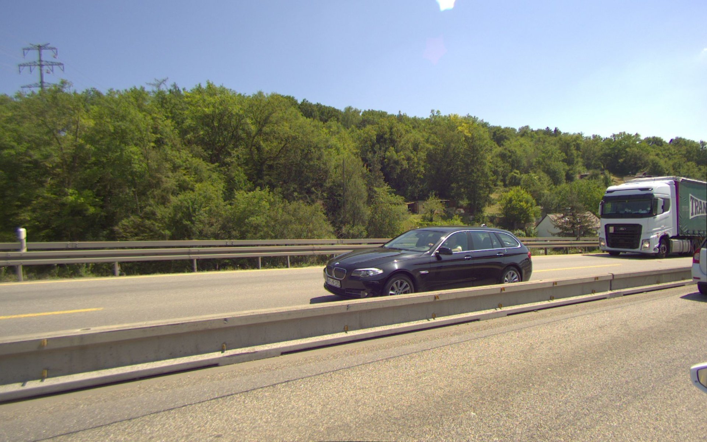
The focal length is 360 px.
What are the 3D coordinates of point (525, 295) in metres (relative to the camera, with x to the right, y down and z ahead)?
(3.09, 1.27, 6.62)

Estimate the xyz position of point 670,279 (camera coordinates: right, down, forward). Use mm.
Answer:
(8355, 1435, 9639)

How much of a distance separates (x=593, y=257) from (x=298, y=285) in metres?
14.4

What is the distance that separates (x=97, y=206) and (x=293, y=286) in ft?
159

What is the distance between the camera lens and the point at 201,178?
4539 cm

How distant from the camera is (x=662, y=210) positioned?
739 inches

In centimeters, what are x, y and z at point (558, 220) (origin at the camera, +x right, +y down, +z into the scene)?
(3328, -48, 5958)

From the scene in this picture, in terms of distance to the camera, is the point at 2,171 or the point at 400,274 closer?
the point at 400,274

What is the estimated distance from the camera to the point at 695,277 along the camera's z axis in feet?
25.1

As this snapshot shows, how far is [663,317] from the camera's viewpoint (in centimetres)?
606

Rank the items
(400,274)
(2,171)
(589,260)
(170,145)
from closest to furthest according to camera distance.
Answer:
(400,274) → (589,260) → (2,171) → (170,145)

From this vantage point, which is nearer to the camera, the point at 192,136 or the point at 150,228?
the point at 150,228

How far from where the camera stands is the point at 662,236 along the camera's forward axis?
61.6 ft

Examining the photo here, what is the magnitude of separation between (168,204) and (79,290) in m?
40.4

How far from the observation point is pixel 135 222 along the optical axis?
45.8 m

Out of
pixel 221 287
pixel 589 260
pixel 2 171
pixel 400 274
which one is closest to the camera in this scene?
pixel 400 274

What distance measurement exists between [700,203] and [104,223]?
221ft

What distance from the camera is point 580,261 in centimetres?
1452

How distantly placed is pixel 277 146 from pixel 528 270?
54255mm

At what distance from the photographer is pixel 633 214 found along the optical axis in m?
19.0

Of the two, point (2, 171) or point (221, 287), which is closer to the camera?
point (221, 287)

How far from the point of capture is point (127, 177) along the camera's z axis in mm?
46478

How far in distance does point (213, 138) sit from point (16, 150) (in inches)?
958
